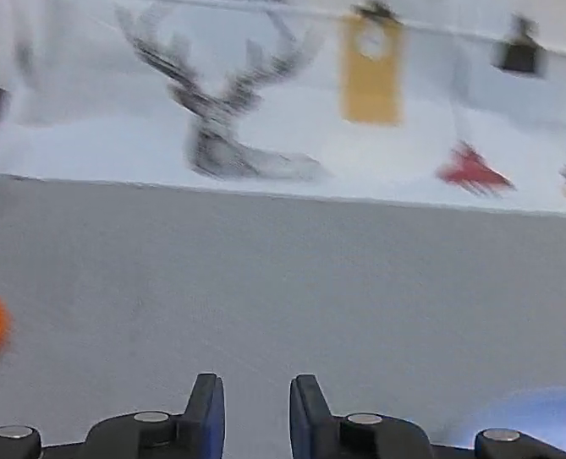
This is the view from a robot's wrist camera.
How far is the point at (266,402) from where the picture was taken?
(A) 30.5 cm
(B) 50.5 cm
(A)
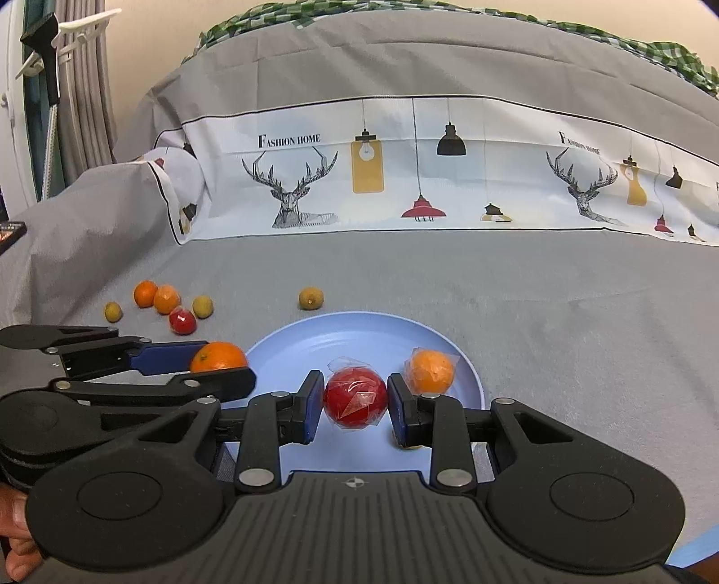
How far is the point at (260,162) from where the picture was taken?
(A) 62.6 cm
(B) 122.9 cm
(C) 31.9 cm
(A)
